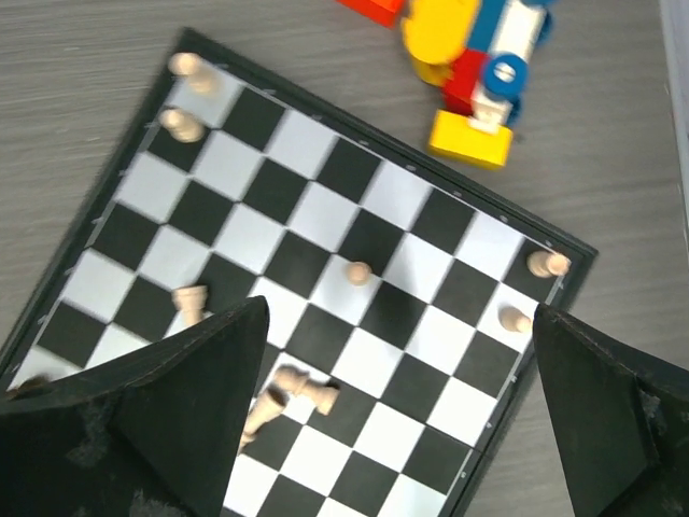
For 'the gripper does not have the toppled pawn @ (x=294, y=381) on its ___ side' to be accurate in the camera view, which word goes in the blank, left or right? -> Right
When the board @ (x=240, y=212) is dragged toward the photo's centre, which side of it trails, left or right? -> Left
